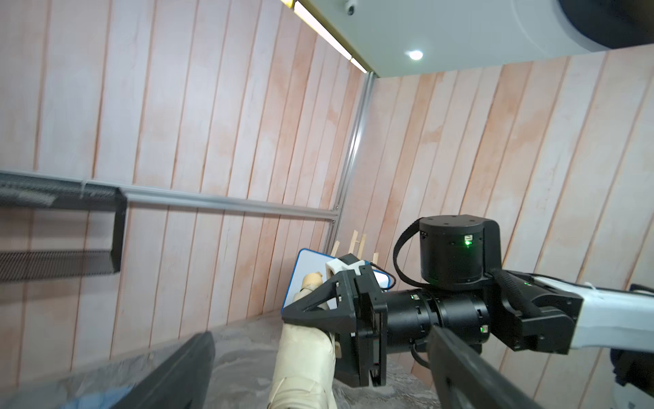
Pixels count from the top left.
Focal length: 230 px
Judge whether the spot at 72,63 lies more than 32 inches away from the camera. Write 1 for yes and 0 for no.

0

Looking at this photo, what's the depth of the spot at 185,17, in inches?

About 19.4 inches

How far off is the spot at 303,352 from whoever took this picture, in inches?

About 7.5 inches

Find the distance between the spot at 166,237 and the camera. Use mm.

About 574 millimeters

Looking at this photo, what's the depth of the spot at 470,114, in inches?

About 27.9 inches

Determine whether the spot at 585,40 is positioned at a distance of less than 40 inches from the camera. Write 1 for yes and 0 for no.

1

